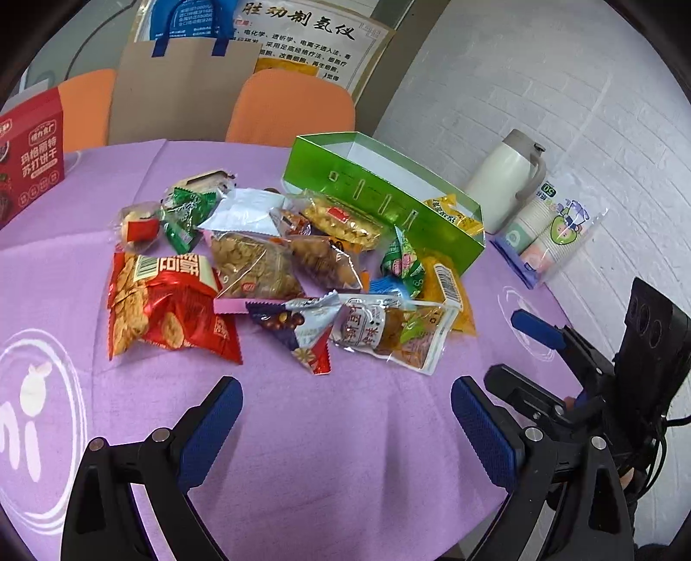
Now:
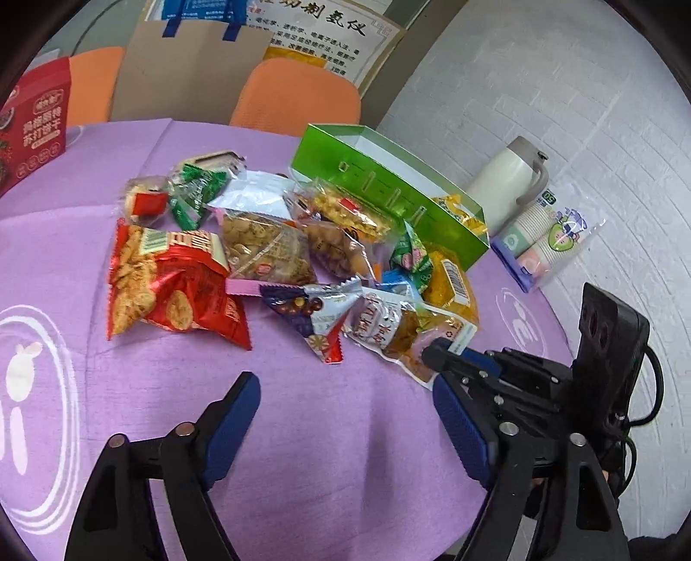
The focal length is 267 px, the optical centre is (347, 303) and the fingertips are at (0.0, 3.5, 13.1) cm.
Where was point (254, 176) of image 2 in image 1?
[242, 194]
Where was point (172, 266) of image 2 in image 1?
[161, 291]
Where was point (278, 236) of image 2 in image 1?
[261, 254]
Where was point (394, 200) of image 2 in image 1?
[385, 205]
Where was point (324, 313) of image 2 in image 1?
[307, 327]
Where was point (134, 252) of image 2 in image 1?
[128, 278]
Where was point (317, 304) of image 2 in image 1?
[299, 319]
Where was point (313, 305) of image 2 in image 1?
[295, 320]
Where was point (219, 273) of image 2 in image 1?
[206, 294]
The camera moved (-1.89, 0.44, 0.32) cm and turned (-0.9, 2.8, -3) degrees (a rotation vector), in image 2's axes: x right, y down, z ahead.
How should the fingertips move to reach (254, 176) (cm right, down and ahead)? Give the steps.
Same point in image 1: (242, 194)
Lens distortion: significant, but it mostly cancels in the depth
Corrected for the turn = (242, 194) rotated by (0.9, -2.8, 3) degrees = (232, 181)
Shift in x = 232 - 254 = -22 px
Pixels from centre = 232 - 347 = -115 px
Depth = (focal length × move right - pixels from centre × move ahead) / shift = (267 × (-1.89) - (-115) × 0.32) / (-22) = (-504.63 - (-36.8)) / (-22) = -467.83 / (-22) = 21.3 cm
Right of the camera ≈ -8.5 cm
Down from the camera ≈ -11.6 cm
From the fingertips = (right, down, depth) - fingertips = (-8.5, -11.6, 21.3) - (0.0, 3.5, 13.1) = (-8.5, -15.1, 8.2) cm
Between the fingers? no
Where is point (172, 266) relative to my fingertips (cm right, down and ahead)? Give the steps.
Same point in image 1: (161, 291)
Lens distortion: too large to triangulate
Depth by eye ≈ 11.3 cm
Right of the camera ≈ -8.8 cm
Down from the camera ≈ -1.9 cm
From the fingertips = (right, down, depth) - fingertips = (-8.8, -1.9, 11.3) - (0.0, 3.5, 13.1) = (-8.8, -5.4, -1.8) cm
Between the fingers? no
